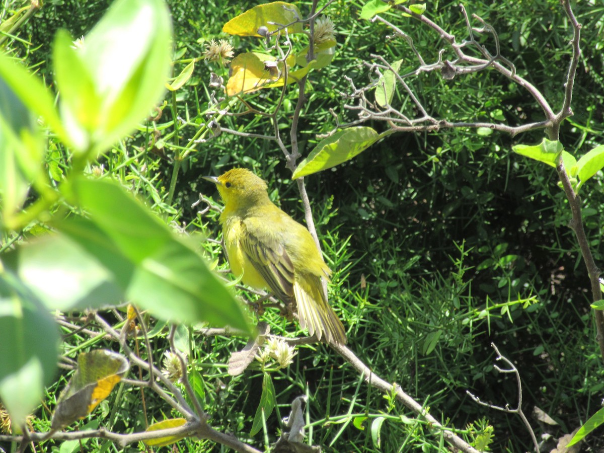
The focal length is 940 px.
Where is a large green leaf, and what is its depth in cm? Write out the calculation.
Pixel: (150, 259)
Edges: (74, 192), (248, 329)
Apparent span = √((248 − 74)² + (329 − 192)²) = 221 px
True span ≈ 6.3 cm
Distance = focal length × true span ÷ apparent span = 940 × 6.3 ÷ 221 = 26.8 cm
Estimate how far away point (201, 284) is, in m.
0.27
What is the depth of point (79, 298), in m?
0.27
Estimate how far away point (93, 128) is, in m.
0.27
